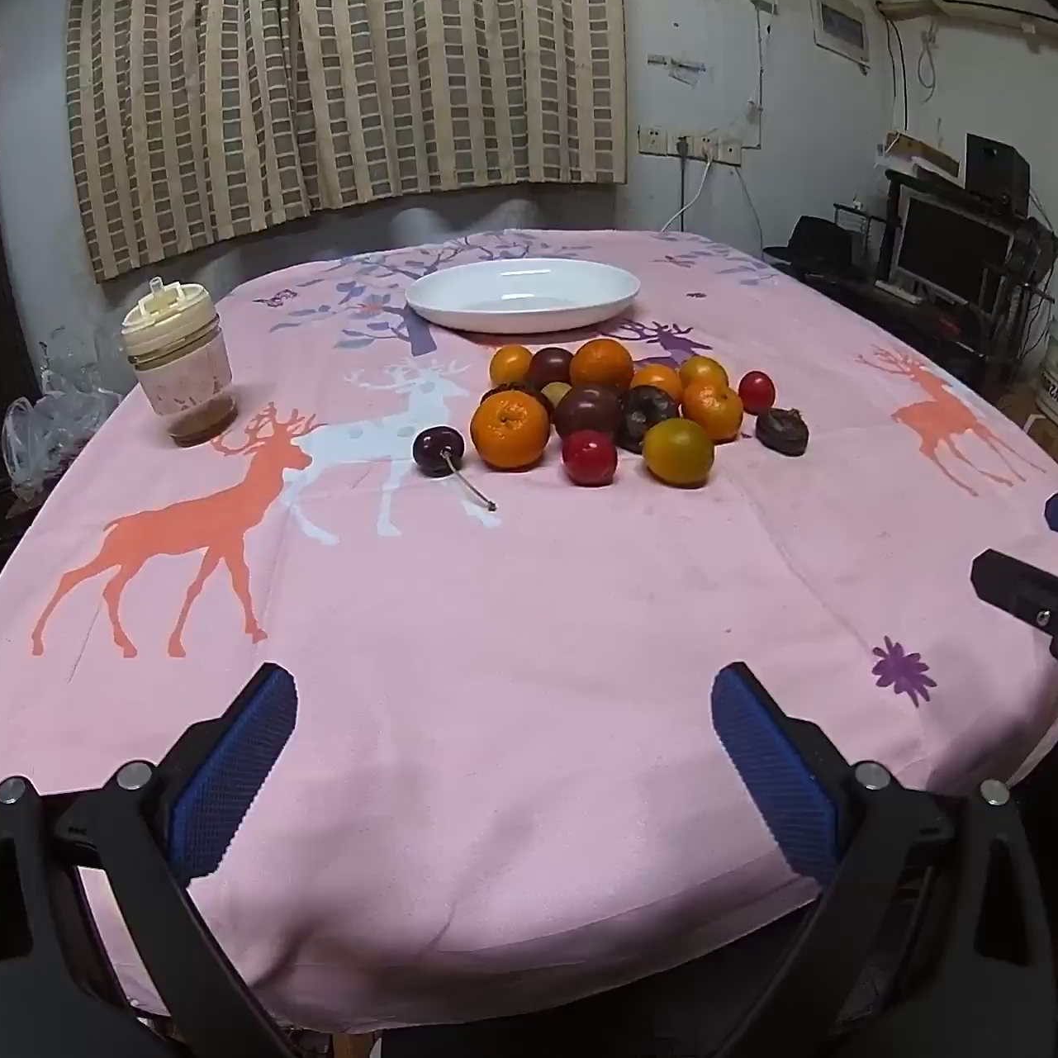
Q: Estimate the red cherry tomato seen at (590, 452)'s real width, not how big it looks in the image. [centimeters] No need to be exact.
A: 3 centimetres
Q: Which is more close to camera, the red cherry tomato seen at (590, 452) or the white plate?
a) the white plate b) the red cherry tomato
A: b
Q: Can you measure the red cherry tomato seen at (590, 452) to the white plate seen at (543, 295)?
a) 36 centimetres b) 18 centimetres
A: a
